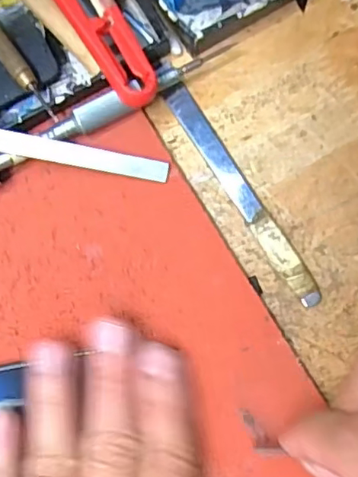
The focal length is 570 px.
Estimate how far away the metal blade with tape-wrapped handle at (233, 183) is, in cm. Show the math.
Endpoints: (171, 89), (315, 305)
Physical span: about 11.4 cm
Apparent span = sqrt((315 - 171)^2 + (305 - 89)^2) = 260 px
Distance from the camera = focal length * physical span / apparent span = 570 * 11.4 / 260 = 25.0 cm
